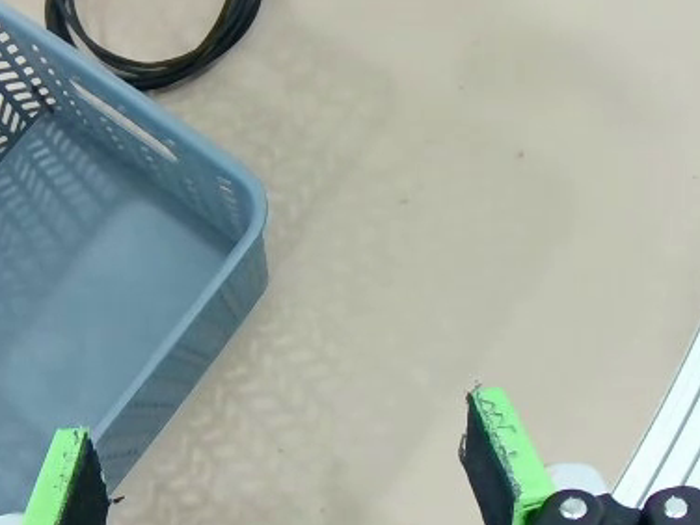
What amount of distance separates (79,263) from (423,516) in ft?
0.860

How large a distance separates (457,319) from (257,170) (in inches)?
6.08

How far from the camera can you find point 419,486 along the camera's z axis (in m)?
0.380

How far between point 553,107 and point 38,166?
0.350 m

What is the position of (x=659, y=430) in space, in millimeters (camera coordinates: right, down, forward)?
(267, 145, 525)

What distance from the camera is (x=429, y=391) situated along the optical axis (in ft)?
1.286

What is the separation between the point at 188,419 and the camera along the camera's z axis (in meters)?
0.385

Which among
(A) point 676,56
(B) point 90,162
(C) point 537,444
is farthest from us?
(A) point 676,56

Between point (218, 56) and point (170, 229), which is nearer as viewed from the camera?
point (170, 229)

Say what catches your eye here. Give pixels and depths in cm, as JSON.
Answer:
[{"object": "tabletop", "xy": [518, 97], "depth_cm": 43.4}]

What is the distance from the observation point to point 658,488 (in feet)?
1.688

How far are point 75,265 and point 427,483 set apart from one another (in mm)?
254

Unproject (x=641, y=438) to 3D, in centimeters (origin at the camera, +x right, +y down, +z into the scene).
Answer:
(18.4, 11.1, 38.7)

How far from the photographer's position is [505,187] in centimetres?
42.0

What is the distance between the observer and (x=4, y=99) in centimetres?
38.3

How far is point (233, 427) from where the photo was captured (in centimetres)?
38.5

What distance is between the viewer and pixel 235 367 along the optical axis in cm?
39.3

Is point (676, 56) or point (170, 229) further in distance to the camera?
point (676, 56)
